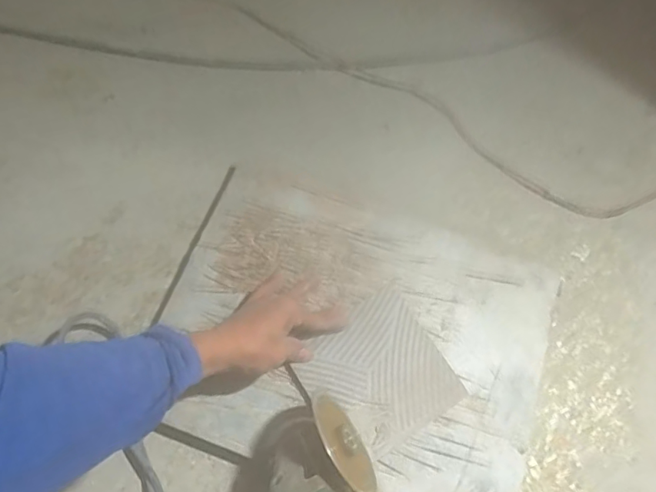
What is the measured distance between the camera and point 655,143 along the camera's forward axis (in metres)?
0.774

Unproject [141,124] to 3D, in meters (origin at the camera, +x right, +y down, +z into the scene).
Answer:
(-0.257, -0.168, 0.730)

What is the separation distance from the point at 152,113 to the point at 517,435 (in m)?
0.615

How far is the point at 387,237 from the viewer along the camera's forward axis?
65.4 centimetres

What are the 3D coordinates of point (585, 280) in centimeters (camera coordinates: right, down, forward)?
(32.8, 4.5, 67.4)

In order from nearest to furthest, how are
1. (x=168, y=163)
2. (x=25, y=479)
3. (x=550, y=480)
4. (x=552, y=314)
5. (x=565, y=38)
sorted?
1. (x=25, y=479)
2. (x=550, y=480)
3. (x=552, y=314)
4. (x=168, y=163)
5. (x=565, y=38)

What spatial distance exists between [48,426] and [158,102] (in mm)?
512

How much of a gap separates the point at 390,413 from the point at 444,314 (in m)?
0.132

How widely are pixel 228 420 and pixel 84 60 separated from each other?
0.567 m

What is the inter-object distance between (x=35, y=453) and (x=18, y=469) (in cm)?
1.3

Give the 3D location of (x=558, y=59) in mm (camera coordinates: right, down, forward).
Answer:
(371, -300, 852)

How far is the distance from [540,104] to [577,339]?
14.85 inches

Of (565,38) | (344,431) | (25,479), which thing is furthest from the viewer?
(565,38)

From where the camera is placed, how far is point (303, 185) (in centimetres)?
68.9

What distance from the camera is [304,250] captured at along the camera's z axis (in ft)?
2.098

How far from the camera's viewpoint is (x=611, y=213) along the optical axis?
2.373ft

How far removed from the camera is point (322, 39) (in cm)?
91.7

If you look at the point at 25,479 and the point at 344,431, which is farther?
the point at 344,431

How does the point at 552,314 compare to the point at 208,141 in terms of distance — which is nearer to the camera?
the point at 552,314

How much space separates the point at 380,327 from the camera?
0.601m

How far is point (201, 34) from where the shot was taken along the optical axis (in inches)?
32.19

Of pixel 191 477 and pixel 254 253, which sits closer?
pixel 191 477

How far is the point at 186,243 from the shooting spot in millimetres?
659
